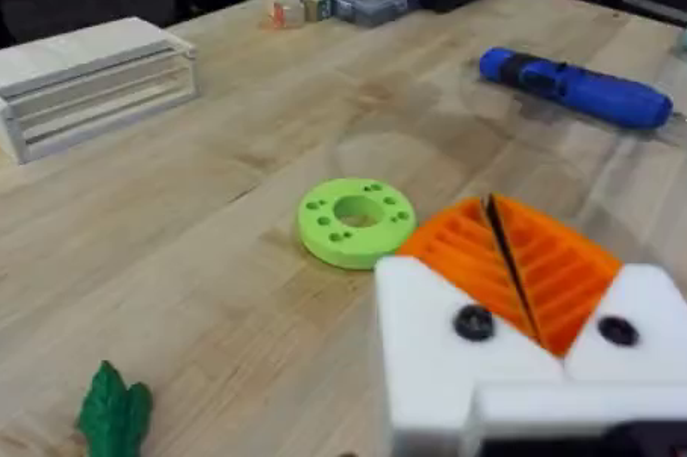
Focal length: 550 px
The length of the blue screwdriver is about 20.2cm.
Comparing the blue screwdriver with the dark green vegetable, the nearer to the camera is the dark green vegetable.
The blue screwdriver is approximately 4.6cm in width.
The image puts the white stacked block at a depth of 48.7cm.
